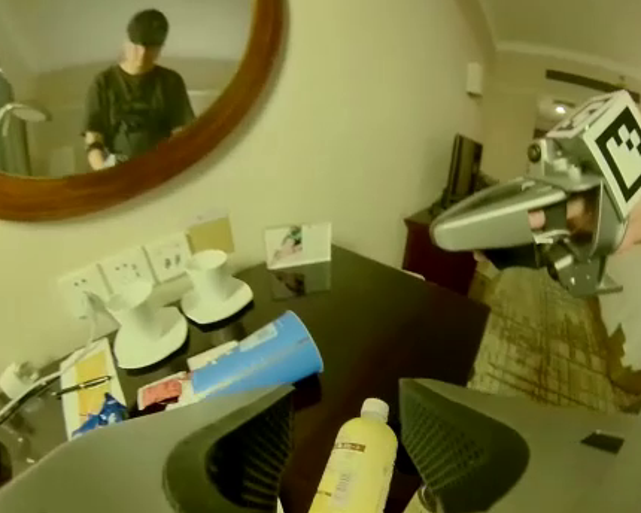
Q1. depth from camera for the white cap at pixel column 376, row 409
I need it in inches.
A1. 8.7 inches

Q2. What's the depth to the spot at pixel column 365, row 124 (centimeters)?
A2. 75.6 centimeters

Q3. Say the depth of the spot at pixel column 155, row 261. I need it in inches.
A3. 16.9 inches

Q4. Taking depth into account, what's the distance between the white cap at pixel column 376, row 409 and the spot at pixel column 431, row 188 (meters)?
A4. 1.493 meters

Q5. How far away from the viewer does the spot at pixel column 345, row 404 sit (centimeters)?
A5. 26.3 centimeters

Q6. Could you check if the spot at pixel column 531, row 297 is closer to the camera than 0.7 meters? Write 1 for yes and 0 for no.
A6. 0

